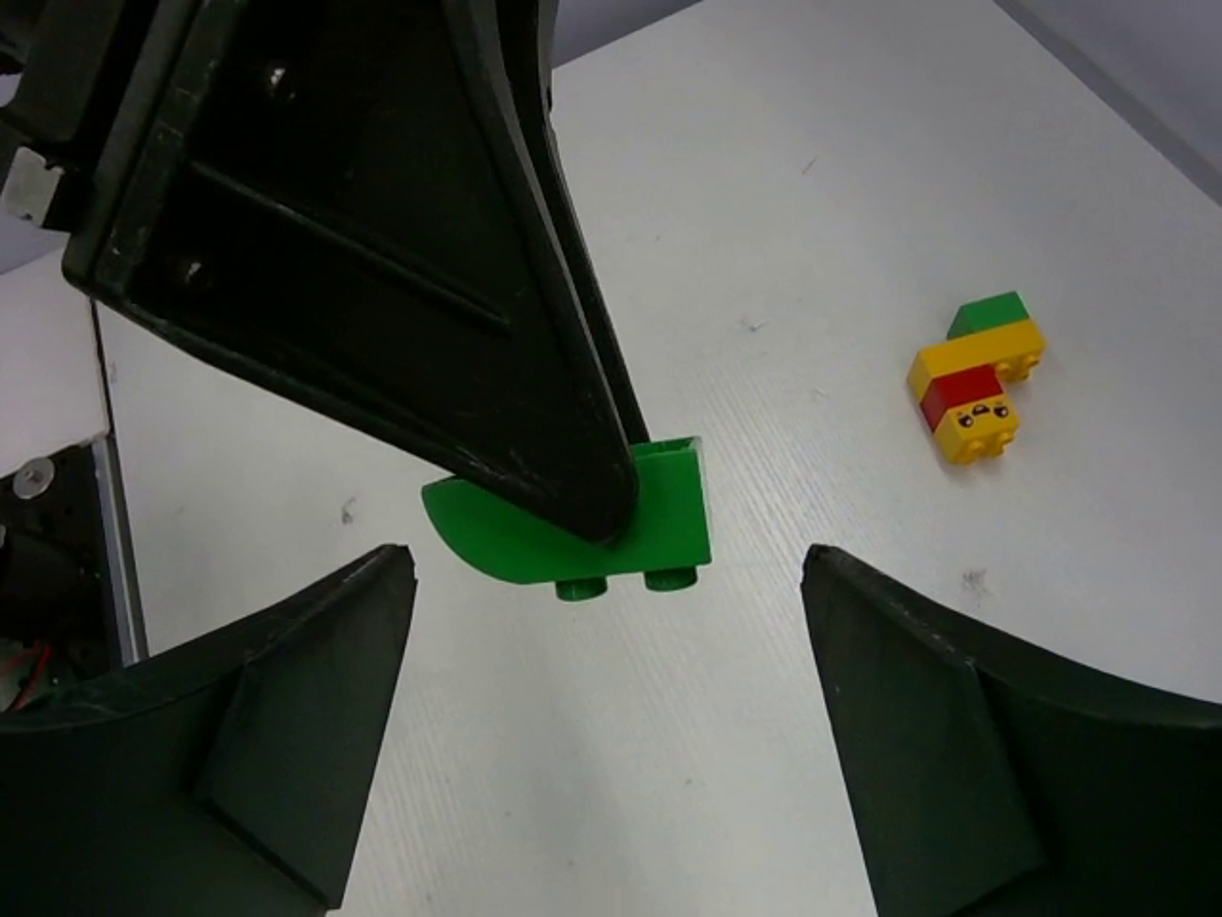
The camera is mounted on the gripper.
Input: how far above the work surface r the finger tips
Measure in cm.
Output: 25.9 cm
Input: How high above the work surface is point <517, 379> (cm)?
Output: 30.7 cm
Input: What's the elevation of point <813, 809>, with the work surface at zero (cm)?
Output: 0.0 cm
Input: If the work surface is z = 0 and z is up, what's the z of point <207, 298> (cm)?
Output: 32.2 cm
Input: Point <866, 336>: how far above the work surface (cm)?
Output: 0.0 cm
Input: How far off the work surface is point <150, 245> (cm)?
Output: 33.3 cm
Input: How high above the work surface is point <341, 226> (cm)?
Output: 32.4 cm
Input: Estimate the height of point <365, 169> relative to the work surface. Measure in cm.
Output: 32.8 cm
